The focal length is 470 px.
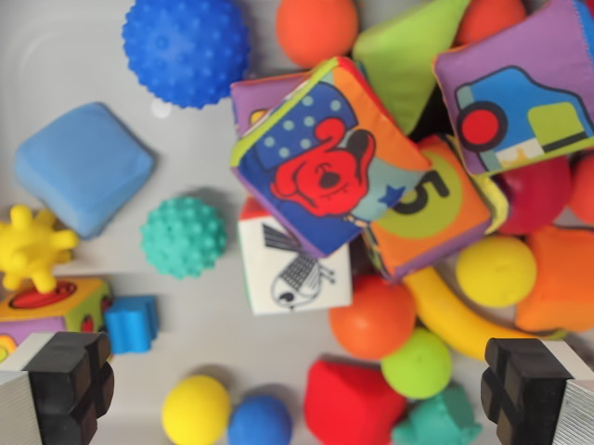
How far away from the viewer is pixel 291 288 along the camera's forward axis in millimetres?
351

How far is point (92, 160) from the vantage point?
1.213ft

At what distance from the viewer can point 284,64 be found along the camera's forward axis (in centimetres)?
37.8

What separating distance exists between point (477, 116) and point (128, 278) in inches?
12.85

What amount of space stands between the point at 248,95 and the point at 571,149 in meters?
0.194

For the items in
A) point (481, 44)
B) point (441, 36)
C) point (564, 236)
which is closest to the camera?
point (481, 44)

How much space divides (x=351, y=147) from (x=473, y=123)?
0.080 metres

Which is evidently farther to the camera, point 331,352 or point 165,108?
point 331,352

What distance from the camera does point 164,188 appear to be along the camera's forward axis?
407 mm

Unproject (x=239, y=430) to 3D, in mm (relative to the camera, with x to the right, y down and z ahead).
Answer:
(-57, 185, 423)

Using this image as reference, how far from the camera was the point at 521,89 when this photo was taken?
0.256 m

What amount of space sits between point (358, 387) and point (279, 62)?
289 mm

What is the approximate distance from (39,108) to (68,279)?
15.0cm

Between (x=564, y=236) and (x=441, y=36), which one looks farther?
(x=564, y=236)

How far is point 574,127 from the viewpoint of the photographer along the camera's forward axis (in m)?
0.251

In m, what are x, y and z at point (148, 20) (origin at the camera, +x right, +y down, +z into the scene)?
(-0.098, -0.129, 0.299)

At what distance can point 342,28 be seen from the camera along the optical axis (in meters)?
0.327

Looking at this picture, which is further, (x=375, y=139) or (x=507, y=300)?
(x=507, y=300)

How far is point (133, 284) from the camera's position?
0.434 meters

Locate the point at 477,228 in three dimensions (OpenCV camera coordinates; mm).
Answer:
(119, 3, 323)

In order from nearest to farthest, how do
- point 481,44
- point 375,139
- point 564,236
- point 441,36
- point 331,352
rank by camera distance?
1. point 375,139
2. point 481,44
3. point 441,36
4. point 564,236
5. point 331,352

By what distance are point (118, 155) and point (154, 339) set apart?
0.553 feet

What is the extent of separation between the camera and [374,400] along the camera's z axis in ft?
1.372
